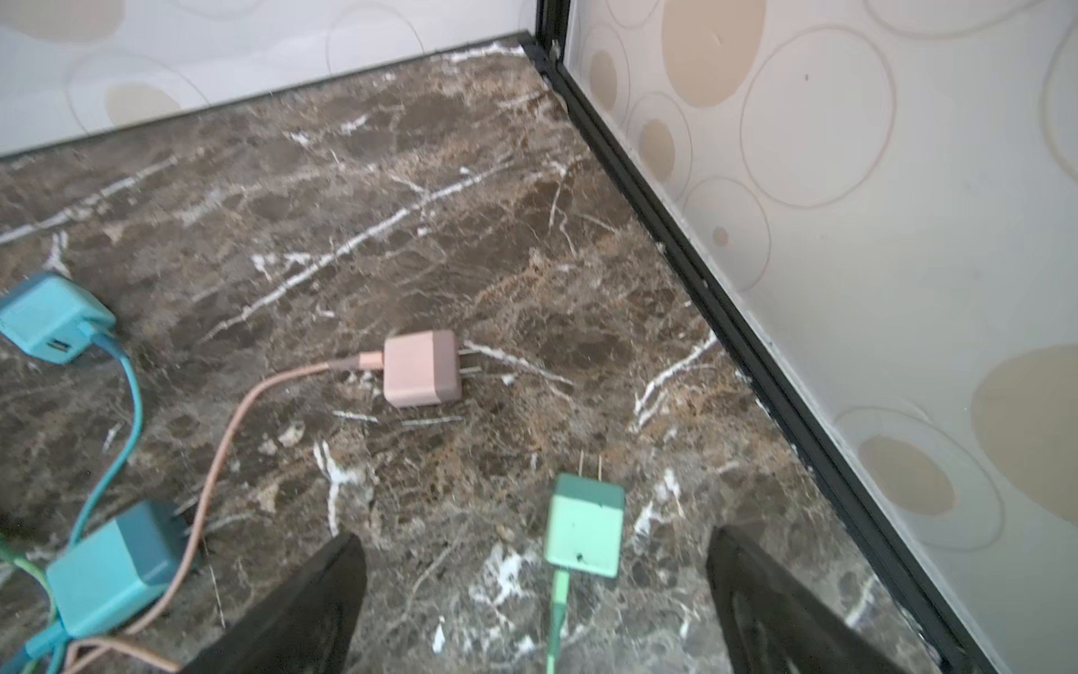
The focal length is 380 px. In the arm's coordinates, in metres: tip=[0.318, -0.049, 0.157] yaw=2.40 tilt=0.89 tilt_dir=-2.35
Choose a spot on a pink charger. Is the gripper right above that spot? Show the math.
Pink charger: pixel (420, 367)
Going straight down, the gripper lands at: (523, 528)
Offset right in the image ≈ -0.068 m
Offset up in the image ≈ 0.089 m
Image right, in the arm's axes = (cos(yaw), sin(yaw)) = (cos(2.40), sin(2.40)) = (-0.737, 0.675)
Image up, in the arm's axes = (-sin(yaw), cos(yaw)) = (-0.675, -0.737)
Move = offset right × image right + offset up × image up = -0.068 × (-0.737, 0.675) + 0.089 × (-0.675, -0.737) = (-0.010, -0.111) m
Goal = tip + move = (0.318, -0.049) + (-0.010, -0.111) = (0.308, -0.160) m
Distance to move = √((-0.010)² + (-0.111)²) = 0.111 m
Lined up (within 0.02 m)? 0.111 ≥ 0.02, so no
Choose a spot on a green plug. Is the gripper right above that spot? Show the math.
Green plug: pixel (585, 526)
Going straight down, the gripper lands at: (523, 528)
Offset right in the image ≈ 0.034 m
Offset up in the image ≈ 0.001 m
Image right, in the arm's axes = (cos(yaw), sin(yaw)) = (cos(2.40), sin(2.40)) = (-0.737, 0.675)
Image up, in the arm's axes = (-sin(yaw), cos(yaw)) = (-0.675, -0.737)
Move = offset right × image right + offset up × image up = 0.034 × (-0.737, 0.675) + 0.001 × (-0.675, -0.737) = (-0.026, 0.022) m
Goal = tip + move = (0.318, -0.049) + (-0.026, 0.022) = (0.292, -0.027) m
Distance to move = √((-0.026)² + 0.022²) = 0.034 m
Lined up (within 0.02 m)? 0.034 ≥ 0.02, so no
